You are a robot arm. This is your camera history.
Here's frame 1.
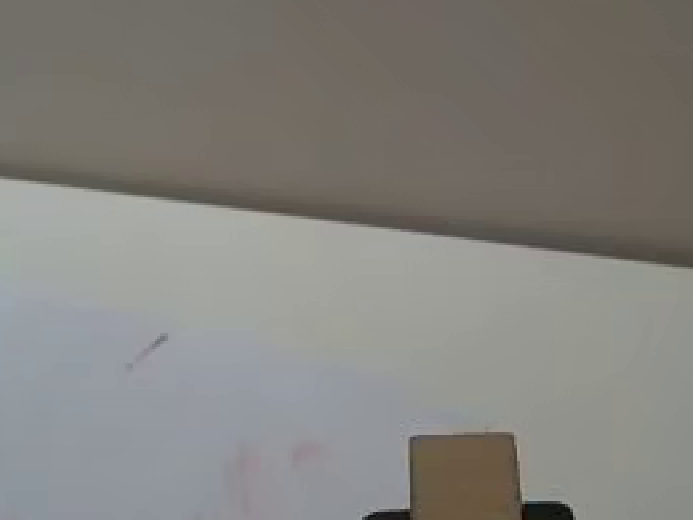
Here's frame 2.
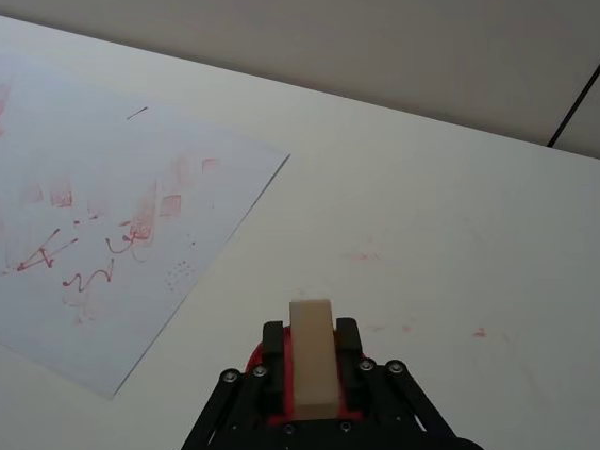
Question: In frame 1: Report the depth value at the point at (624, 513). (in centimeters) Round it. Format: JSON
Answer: {"answer_cm": 34}

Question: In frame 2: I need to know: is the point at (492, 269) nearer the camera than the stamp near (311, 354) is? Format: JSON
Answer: {"answer": false}

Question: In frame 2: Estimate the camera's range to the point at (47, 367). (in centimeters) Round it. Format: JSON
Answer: {"answer_cm": 22}

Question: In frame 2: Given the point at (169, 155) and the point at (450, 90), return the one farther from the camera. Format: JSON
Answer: {"answer": "point at (450, 90)"}

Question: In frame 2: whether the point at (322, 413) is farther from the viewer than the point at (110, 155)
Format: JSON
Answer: {"answer": false}

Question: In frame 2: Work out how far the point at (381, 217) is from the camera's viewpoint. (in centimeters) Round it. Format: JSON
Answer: {"answer_cm": 30}

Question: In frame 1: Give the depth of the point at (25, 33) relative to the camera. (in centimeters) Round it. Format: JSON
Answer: {"answer_cm": 49}

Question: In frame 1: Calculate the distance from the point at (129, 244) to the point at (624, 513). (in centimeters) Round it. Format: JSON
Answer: {"answer_cm": 24}

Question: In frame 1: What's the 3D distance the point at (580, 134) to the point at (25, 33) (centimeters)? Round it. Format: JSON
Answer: {"answer_cm": 25}

